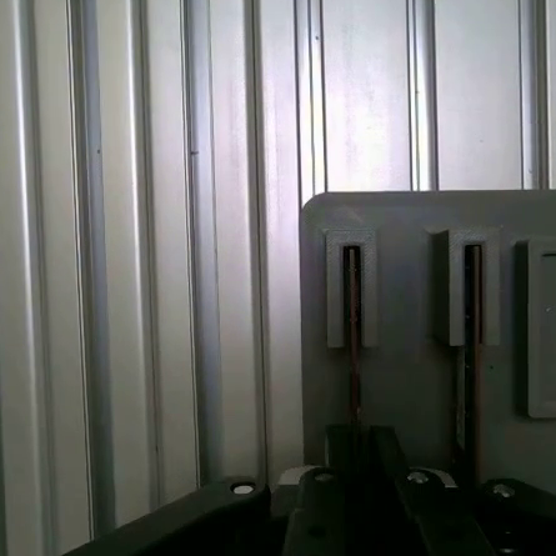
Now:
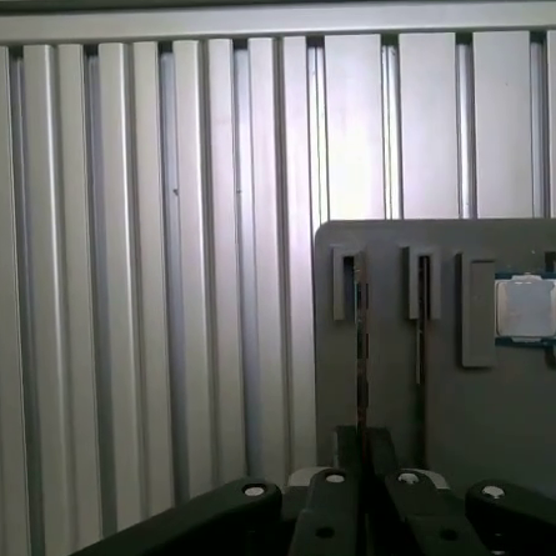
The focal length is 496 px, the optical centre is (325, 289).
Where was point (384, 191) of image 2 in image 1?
[409, 152]
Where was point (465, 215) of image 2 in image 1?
[529, 185]
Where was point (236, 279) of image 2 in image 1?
[188, 280]
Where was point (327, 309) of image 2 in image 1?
[322, 326]
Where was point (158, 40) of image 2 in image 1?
out of view
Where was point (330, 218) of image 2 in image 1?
[327, 188]
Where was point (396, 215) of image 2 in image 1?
[426, 185]
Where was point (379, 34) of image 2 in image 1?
out of view
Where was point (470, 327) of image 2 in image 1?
[540, 356]
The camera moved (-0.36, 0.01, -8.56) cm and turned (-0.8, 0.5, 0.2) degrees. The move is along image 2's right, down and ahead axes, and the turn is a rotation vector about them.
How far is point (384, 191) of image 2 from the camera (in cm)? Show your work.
In image 1: (409, 152)
Lens distortion: small
With the camera's turn undone = (409, 152) rotated by (0.8, -0.5, -0.2) degrees = (404, 144)
Disparity in y = 144 - 191 = -47 px
Pixels from centre = 144 - 289 = -145 px
Depth = (focal length * move down - pixels from centre * move ahead) / disparity = (496 * 0.01 - (-145) * (-8.56)) / (-47) = (4.96 - 1241.2) / (-47) = -1236.24 / (-47) = 26.3 cm
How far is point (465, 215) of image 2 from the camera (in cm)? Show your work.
In image 1: (529, 185)
Lens distortion: small
With the camera's turn undone = (529, 185) rotated by (0.8, -0.5, -0.2) degrees = (524, 177)
Disparity in x = 524 - 465 = 59 px
Pixels from centre = 524 - 325 = 199 px
Depth = (focal length * move right - pixels from centre * move ahead) / disparity = (496 * (-0.36) - 199 * (-8.56)) / 59 = (-178.56 - (-1703.44)) / 59 = 1524.88 / 59 = 25.8 cm
